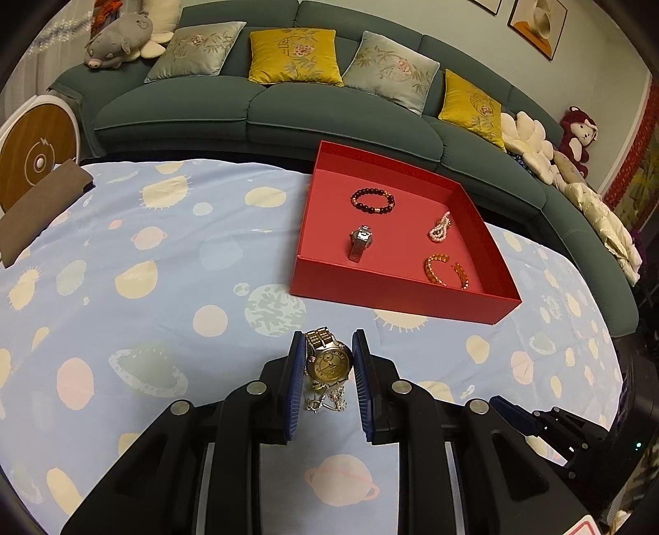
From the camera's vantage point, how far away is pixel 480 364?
0.218 meters

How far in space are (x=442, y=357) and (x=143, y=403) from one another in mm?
255

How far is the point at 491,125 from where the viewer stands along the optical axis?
38.20 inches

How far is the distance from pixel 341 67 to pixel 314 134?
1.918 ft

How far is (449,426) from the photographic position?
62 mm

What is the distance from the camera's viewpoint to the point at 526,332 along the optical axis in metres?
0.263

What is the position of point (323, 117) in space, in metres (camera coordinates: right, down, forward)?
(-0.025, -0.516, 0.713)

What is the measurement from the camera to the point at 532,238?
104.0 centimetres

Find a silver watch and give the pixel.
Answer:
(361, 243)

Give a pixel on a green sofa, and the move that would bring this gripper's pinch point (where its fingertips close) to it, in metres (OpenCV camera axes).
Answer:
(255,115), offset (-0.243, -0.558, 0.555)

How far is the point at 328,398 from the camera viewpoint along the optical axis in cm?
17.0

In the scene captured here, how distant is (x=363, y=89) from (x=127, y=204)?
1.131m

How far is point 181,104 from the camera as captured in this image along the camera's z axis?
0.614m

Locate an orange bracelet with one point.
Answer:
(447, 270)

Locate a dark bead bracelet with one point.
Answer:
(373,201)

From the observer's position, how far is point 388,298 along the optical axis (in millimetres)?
219

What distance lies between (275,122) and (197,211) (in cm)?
61.2

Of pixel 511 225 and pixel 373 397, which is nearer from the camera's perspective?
pixel 373 397

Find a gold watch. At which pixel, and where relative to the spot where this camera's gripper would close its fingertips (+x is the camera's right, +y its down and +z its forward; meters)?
(330, 364), offset (0.000, 0.006, -0.016)

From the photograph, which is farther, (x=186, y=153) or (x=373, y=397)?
(x=186, y=153)

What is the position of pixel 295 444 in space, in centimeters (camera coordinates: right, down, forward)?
(-2.4, 11.4, 14.6)

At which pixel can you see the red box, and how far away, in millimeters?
(396, 294), 215 millimeters

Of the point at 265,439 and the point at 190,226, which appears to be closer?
the point at 265,439
